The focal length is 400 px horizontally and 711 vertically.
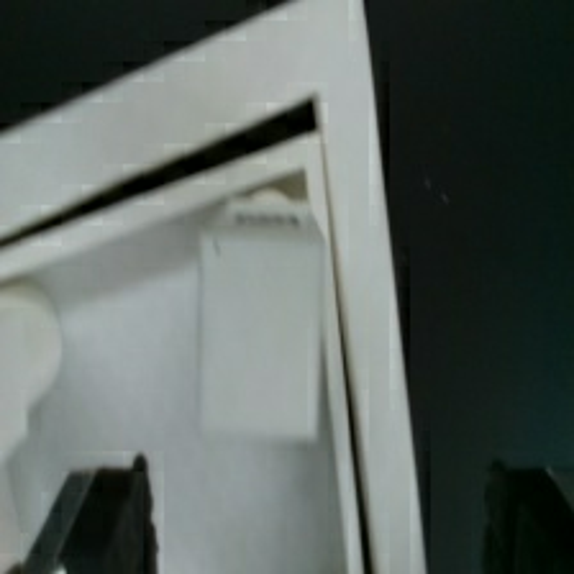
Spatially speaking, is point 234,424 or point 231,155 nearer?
point 234,424

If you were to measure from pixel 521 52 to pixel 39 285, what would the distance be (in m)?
0.223

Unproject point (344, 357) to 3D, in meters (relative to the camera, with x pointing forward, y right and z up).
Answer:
(0.170, 0.023, -0.018)

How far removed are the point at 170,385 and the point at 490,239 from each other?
15.5 cm

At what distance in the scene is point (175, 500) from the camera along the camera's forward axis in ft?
0.653

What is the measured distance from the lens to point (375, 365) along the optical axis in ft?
0.544

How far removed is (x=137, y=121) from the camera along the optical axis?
0.498ft

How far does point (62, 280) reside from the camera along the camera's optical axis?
7.26 inches

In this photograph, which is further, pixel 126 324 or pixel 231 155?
pixel 126 324

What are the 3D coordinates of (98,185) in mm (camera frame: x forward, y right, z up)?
(154, -73, 21)

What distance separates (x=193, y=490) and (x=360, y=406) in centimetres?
8.7

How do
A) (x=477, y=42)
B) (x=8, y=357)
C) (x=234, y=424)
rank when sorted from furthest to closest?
(x=477, y=42), (x=8, y=357), (x=234, y=424)

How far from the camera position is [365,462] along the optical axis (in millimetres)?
171

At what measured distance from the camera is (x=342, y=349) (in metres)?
0.169

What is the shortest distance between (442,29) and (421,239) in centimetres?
5.2

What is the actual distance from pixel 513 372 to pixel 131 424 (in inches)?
7.26

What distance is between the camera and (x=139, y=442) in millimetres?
195

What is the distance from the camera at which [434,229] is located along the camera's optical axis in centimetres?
18.8

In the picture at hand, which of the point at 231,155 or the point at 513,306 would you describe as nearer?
the point at 231,155

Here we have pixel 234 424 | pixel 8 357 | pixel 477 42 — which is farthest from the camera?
pixel 477 42

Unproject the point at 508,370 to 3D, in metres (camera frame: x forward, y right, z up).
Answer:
(0.197, 0.105, -0.024)

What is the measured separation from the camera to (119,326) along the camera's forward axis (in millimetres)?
188

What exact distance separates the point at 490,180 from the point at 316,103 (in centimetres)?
8.9
